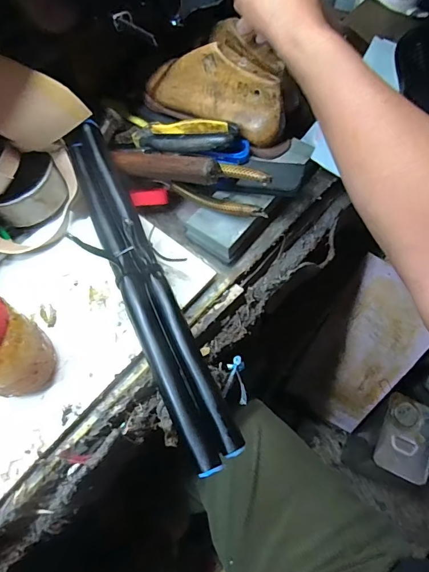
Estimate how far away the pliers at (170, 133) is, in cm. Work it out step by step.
Edges: (116, 134), (237, 138)
Physical size parallel to the image plane ≈ 14.8 cm
Apparent size = √((237 − 116)² + (138 − 134)²) = 121 px
Focal length ≈ 390 px
Distance from the camera = focal length × physical size ÷ apparent size = 390 × 14.8 ÷ 121 = 47.7 cm
